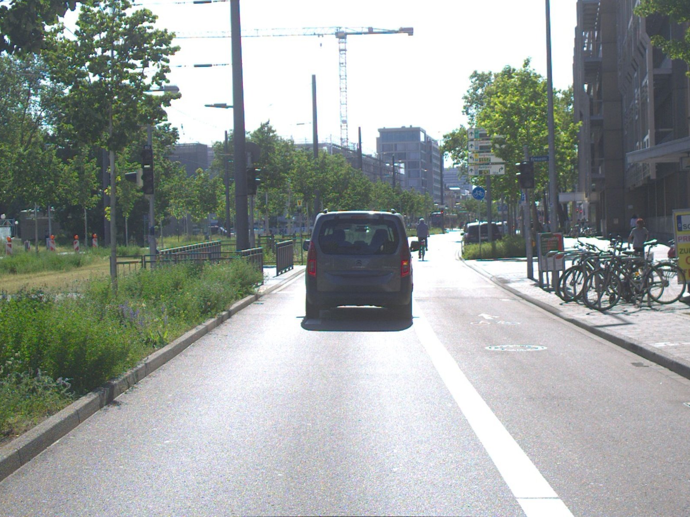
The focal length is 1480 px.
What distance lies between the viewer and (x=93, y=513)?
792cm

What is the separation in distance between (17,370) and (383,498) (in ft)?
17.2

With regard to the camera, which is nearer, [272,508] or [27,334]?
[272,508]

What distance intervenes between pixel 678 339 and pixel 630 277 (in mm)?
6693

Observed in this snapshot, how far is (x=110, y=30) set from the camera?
2303cm

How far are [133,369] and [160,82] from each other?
10.8 metres

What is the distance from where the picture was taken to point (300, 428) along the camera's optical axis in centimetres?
1131

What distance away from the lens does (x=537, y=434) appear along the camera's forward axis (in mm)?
11104

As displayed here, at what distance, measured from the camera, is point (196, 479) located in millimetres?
9042

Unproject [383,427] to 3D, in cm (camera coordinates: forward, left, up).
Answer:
(1135, -29, -129)

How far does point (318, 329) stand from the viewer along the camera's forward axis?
71.6 ft

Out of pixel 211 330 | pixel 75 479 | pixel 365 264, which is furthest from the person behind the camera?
pixel 365 264

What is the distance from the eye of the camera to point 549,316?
24.8 m

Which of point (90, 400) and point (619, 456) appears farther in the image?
point (90, 400)

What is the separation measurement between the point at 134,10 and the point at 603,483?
53.1ft

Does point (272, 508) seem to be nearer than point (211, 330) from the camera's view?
Yes

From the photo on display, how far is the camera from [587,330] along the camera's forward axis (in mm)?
21638

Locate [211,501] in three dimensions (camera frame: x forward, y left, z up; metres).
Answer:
(8.31, 0.75, -1.36)

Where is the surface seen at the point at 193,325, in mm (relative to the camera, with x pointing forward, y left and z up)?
(20743, 2130, -941)

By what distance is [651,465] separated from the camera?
9.71m

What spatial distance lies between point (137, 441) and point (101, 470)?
1197 millimetres

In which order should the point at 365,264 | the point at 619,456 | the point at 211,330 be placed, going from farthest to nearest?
the point at 365,264, the point at 211,330, the point at 619,456

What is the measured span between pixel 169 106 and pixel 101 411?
12.8m
